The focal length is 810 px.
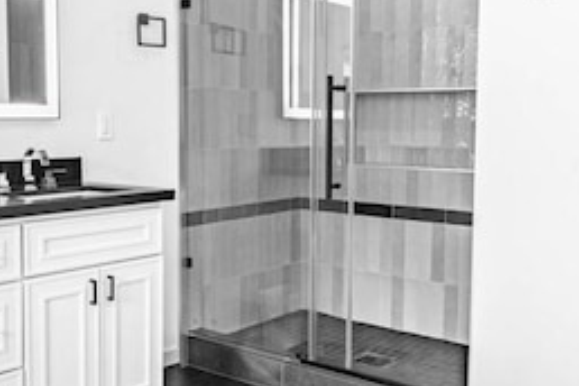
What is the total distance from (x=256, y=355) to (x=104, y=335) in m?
0.93

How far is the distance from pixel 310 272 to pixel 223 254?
43cm

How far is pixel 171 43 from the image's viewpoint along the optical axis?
11.7ft

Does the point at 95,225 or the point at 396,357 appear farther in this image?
the point at 396,357

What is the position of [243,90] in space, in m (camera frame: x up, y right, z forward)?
(0.47, -0.22, 3.73)

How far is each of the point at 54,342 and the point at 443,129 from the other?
2079 mm

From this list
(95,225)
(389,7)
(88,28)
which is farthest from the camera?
(389,7)

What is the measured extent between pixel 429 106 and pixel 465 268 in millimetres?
765

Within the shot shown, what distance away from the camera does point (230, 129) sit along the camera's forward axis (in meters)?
3.74

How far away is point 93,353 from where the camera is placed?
2.68m

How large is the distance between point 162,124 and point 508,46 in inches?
61.1

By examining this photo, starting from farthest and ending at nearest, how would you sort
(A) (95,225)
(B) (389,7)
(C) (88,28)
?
(B) (389,7)
(C) (88,28)
(A) (95,225)

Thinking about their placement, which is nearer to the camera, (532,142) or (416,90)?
(532,142)

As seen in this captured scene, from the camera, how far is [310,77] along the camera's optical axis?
11.6 ft

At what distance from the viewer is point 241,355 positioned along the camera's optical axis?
11.5ft

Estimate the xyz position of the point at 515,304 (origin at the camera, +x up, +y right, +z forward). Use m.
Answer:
(-0.37, 0.75, 2.76)

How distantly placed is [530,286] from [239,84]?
1.65m

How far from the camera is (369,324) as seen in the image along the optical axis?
3.72m

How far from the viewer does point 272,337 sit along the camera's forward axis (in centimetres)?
360

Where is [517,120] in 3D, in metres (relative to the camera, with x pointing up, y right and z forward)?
(0.24, 0.74, 2.71)

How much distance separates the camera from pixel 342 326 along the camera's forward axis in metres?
3.48

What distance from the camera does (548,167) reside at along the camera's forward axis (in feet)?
8.71
